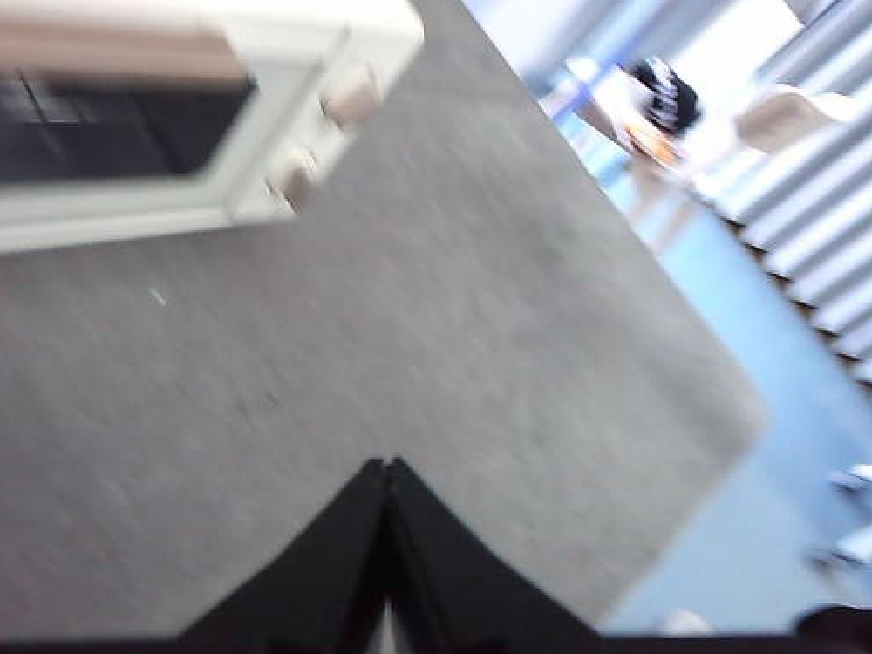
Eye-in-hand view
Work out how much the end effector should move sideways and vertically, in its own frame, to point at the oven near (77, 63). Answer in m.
Left: 0.124 meters and up: 0.058 meters
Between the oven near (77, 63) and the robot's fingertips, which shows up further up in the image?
The oven near (77, 63)
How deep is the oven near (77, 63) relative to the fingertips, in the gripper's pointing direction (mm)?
Approximately 230 millimeters
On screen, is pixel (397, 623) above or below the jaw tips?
Below
